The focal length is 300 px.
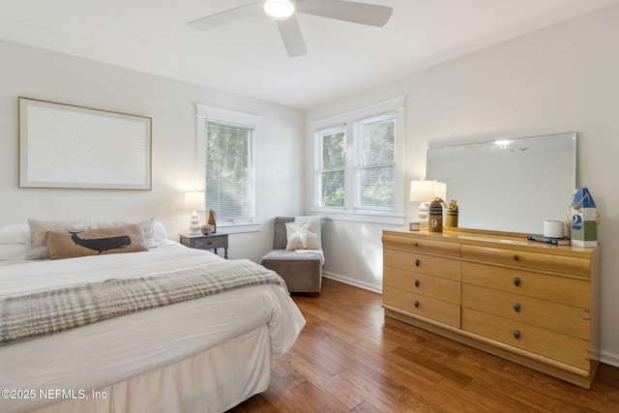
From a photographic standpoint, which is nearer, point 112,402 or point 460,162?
point 112,402

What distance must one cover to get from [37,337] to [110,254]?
136cm

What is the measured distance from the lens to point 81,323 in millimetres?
1181

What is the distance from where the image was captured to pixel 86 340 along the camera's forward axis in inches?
46.1

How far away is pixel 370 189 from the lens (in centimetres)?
388

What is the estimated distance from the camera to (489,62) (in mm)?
2732

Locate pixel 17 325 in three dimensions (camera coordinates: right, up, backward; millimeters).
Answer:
(-1059, -432, -1076)

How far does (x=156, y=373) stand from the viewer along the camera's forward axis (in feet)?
4.51

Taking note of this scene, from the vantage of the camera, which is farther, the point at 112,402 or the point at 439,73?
the point at 439,73

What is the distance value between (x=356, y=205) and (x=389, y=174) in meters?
0.63

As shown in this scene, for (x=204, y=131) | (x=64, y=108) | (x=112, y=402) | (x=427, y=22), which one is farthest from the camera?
(x=204, y=131)

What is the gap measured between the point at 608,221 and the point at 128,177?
4291mm

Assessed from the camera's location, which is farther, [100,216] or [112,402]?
[100,216]

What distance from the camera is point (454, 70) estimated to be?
2.99 metres

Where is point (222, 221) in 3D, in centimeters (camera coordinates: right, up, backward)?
(-116, -20, -399)

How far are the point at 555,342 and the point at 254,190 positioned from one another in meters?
3.49

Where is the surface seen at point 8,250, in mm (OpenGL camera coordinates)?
(-2287, -338, -2250)

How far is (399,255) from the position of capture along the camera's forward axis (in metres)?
2.85

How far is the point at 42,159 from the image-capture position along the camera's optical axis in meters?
2.76

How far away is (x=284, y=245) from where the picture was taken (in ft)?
13.8

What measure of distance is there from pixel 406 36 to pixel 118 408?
313 cm

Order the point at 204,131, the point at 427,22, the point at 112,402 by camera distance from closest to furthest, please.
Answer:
1. the point at 112,402
2. the point at 427,22
3. the point at 204,131

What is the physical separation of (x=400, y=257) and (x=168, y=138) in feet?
9.52
